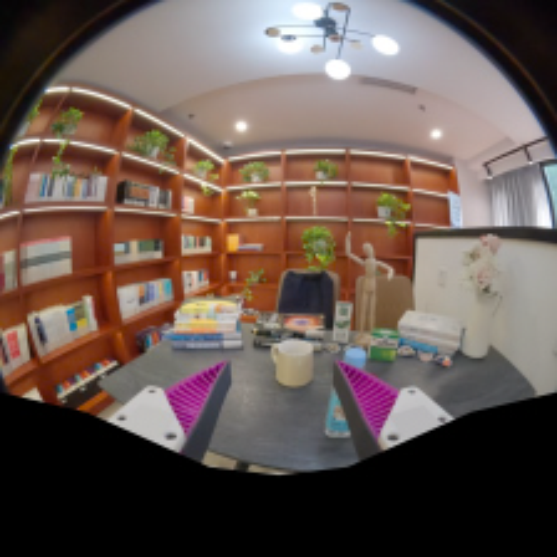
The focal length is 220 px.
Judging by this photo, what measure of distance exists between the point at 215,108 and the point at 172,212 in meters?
1.122

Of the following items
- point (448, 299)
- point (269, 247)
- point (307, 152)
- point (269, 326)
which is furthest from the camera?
point (269, 247)

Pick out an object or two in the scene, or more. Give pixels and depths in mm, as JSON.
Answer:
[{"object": "grey tabletop", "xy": [262, 423], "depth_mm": 332}, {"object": "white cup", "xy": [294, 364], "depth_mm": 442}]

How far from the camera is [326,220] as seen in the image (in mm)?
2520

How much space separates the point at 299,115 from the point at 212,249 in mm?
2069

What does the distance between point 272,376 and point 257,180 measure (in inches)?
99.42

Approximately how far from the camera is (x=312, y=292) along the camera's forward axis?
4.175ft

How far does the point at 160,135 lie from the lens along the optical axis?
1.314 m

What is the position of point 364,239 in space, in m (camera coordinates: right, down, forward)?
(1.038, -0.460, 2.510)

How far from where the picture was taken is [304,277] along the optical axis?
4.353 ft

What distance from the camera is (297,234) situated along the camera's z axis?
8.895 ft

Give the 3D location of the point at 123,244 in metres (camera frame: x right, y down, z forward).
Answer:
(-1.246, -0.258, 1.379)

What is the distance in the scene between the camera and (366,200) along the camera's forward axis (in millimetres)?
2426

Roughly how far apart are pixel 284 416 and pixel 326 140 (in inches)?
110.40

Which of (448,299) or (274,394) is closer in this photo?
(274,394)

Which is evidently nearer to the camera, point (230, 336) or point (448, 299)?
point (230, 336)

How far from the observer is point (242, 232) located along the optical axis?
2.887 m

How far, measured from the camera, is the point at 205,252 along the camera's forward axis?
2.574 meters
